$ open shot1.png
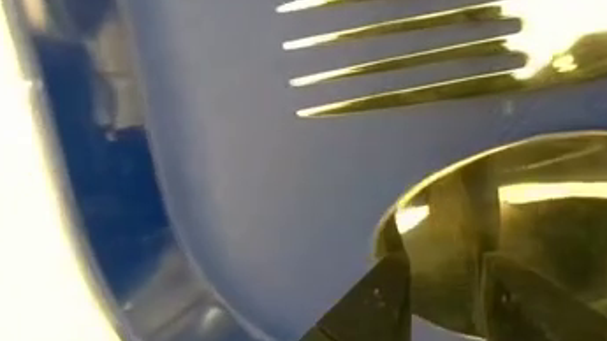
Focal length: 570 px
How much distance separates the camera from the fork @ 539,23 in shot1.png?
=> 10.3 centimeters
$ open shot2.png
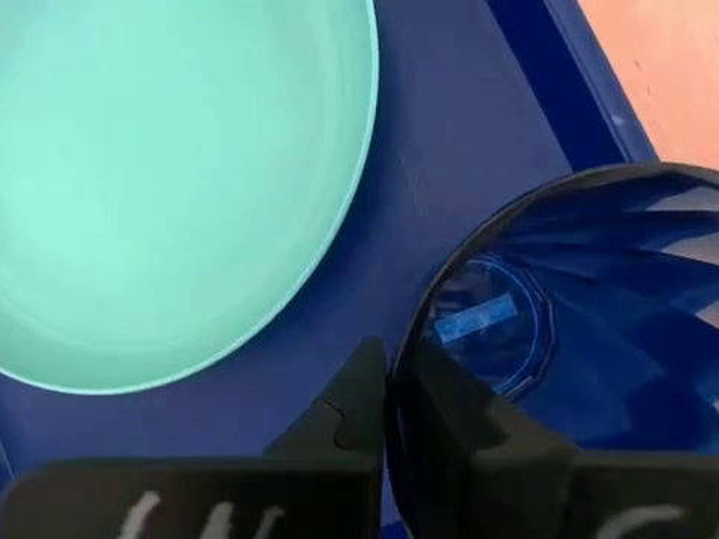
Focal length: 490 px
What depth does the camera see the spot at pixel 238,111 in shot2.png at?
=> 21.9 centimeters
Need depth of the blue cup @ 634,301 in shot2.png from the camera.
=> 14.4 centimeters
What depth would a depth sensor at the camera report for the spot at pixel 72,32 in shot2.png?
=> 24.0 centimeters
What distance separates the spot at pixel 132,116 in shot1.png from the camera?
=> 17.4 centimeters
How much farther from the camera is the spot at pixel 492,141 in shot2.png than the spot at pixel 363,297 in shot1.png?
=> 11.8 centimeters
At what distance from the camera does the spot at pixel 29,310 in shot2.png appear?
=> 23.2 centimeters
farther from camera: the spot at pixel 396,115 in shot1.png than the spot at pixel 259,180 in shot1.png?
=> no
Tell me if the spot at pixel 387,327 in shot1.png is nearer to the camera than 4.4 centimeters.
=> no
